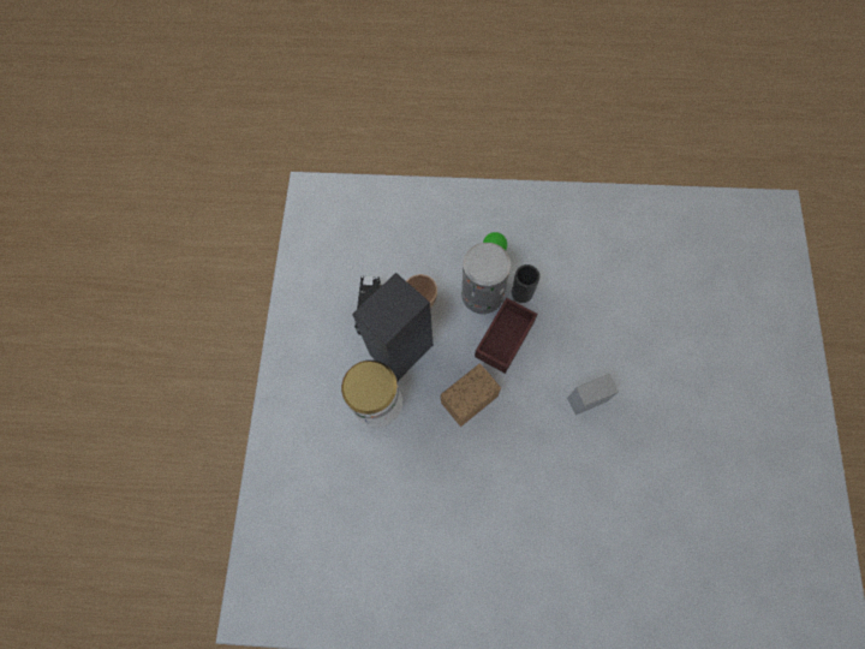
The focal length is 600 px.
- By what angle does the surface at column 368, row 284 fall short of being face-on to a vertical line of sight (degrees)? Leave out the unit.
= 0
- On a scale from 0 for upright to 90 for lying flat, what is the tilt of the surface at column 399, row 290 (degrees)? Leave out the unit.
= 90
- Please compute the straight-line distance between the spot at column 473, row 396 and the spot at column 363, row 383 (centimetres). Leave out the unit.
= 15.6
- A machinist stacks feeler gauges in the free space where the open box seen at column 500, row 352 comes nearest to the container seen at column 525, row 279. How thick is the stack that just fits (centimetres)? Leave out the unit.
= 1.5
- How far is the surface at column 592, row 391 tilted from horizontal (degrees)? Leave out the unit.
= 0
